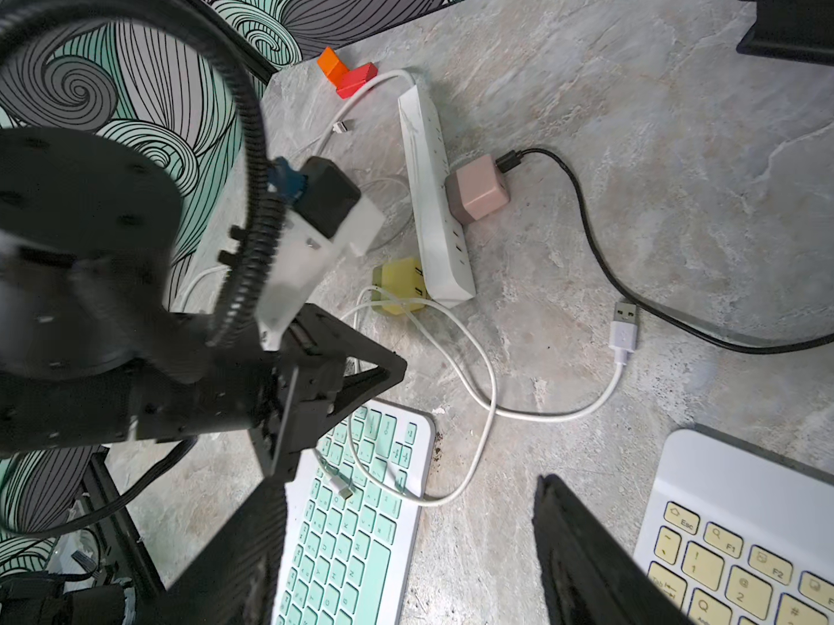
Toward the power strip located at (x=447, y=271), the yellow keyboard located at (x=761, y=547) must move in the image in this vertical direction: up.
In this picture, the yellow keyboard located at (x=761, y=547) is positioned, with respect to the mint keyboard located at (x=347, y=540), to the right.
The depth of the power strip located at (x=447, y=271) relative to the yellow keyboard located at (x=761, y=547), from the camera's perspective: farther.
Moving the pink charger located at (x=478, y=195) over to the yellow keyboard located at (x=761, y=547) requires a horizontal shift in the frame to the right.
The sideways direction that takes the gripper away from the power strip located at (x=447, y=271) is left.
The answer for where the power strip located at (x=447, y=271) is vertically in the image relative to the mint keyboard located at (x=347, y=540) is up.
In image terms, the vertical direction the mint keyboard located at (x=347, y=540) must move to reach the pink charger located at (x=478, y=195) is up.
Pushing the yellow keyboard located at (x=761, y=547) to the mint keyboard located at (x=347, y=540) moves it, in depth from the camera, farther
